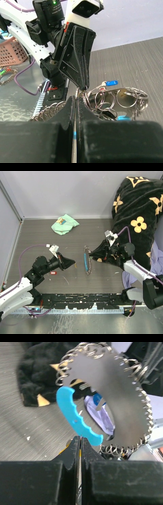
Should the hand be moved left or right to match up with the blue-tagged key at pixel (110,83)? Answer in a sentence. For alignment with the blue-tagged key at pixel (110,83), the direction of travel is right.
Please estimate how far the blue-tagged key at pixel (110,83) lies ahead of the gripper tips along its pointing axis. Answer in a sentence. In the pointing direction, the distance still to close between the jaws and the blue-tagged key at pixel (110,83) is 26.4 cm.
